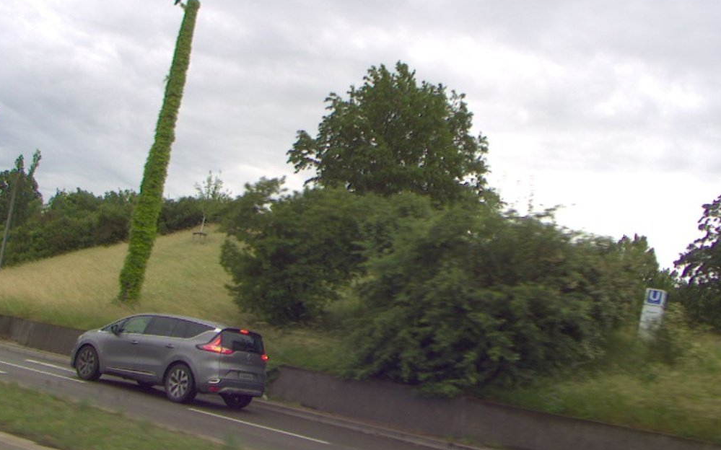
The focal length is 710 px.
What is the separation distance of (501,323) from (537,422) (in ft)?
6.24

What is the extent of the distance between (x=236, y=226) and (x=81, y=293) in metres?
11.2

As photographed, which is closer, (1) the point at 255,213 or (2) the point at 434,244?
(2) the point at 434,244

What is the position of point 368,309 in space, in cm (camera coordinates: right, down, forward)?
(20, 211, 1838)

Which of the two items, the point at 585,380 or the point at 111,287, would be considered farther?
the point at 111,287

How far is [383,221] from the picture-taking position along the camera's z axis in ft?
59.1

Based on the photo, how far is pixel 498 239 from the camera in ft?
48.2

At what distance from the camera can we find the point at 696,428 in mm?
12134

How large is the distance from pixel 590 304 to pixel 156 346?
903 cm

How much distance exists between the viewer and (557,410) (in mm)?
13248

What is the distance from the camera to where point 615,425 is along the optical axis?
12744 mm

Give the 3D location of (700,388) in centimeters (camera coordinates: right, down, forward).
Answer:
(639, 296, 1336)

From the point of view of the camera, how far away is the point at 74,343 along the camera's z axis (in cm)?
2072

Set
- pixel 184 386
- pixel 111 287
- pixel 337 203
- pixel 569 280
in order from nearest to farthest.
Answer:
pixel 184 386, pixel 569 280, pixel 337 203, pixel 111 287

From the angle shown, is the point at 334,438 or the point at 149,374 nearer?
the point at 334,438

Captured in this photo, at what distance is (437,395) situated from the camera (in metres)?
14.3

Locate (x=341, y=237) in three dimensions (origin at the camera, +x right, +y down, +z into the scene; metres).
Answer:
(-0.56, 0.37, 20.70)

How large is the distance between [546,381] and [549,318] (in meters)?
1.96

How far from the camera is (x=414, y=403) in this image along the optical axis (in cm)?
1454

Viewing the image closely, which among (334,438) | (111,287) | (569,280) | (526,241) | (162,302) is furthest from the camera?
(111,287)

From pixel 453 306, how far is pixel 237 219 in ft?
23.4

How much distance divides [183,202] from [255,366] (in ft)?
153

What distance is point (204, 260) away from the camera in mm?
31854
